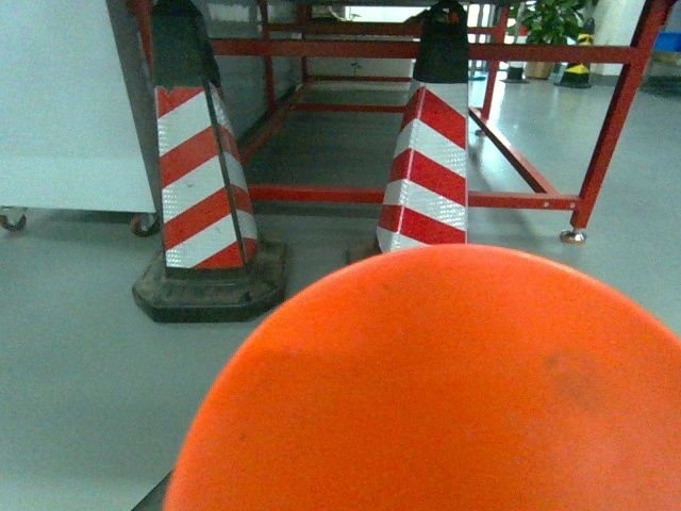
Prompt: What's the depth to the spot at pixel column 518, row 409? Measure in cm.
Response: Roughly 6.9cm.

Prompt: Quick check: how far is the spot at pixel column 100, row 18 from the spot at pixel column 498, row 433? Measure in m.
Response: Roughly 1.298m.

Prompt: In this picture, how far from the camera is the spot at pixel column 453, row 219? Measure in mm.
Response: Roughly 1006mm.

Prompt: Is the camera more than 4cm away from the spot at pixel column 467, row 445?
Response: Yes.

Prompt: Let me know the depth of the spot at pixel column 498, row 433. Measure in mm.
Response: Roughly 68mm.

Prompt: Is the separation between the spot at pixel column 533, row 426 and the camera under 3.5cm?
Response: No.

